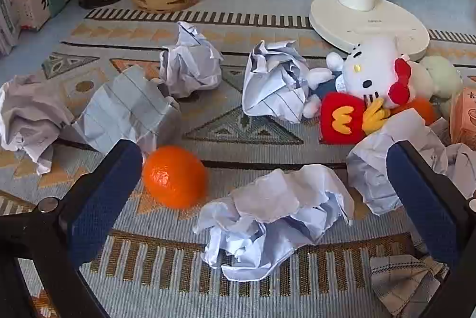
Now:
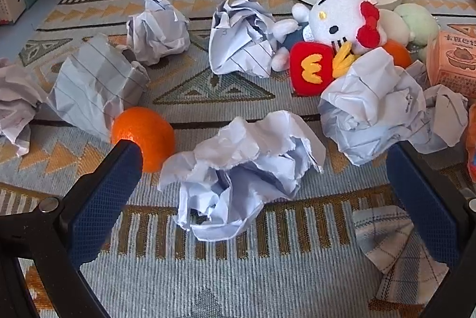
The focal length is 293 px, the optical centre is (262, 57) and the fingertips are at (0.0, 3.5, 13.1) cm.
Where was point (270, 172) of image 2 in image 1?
[301, 221]
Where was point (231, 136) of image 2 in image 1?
[271, 188]
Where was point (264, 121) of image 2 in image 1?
[299, 174]
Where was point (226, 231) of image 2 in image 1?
[255, 274]
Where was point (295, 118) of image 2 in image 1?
[330, 173]
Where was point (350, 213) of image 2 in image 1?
[368, 259]
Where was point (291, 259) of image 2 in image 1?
[310, 299]
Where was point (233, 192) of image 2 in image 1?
[266, 238]
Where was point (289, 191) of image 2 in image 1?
[315, 238]
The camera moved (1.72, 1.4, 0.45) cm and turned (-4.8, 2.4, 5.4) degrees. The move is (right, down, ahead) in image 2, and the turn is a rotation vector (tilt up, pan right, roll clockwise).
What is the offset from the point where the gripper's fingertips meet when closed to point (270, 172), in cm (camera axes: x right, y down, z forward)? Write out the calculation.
Same point in image 1: (301, 221)
Lens distortion: too large to triangulate
Depth by eye: about 12.8 cm
Right of the camera: about 0.4 cm
Down from the camera: about 5.3 cm
Offset = (right, down, depth) - fingertips = (0.4, 5.3, 12.8) - (0.0, 3.5, 13.1) = (0.4, 1.8, -0.3) cm
Between the fingers? maybe
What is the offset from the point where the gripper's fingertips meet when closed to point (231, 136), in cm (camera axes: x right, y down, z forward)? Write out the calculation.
Same point in image 1: (271, 188)
Lens distortion: large, but it mostly cancels out here
Corrected for the turn = (271, 188) rotated by (4.8, -2.4, -5.4) degrees = (269, 159)
Disparity in x = 269 - 231 = 38 px
Pixels from centre = 269 - 262 = 7 px
Depth = (focal length * move right - pixels from centre * move ahead) / disparity = (293 * 1.72 - 7 * 0.45) / 38 = (503.96 - 3.15) / 38 = 500.81 / 38 = 13.2 cm
Right of the camera = (x - centre x) * depth / focal length = (231 - 262) * 13.2 / 293 = -1.4 cm
Down from the camera = (y - centre y) * depth / focal length = (136 - 57) * 13.2 / 293 = 3.6 cm
Offset = (right, down, depth) - fingertips = (-1.4, 3.6, 13.2) - (0.0, 3.5, 13.1) = (-1.4, 0.1, 0.1) cm
Between the fingers? yes
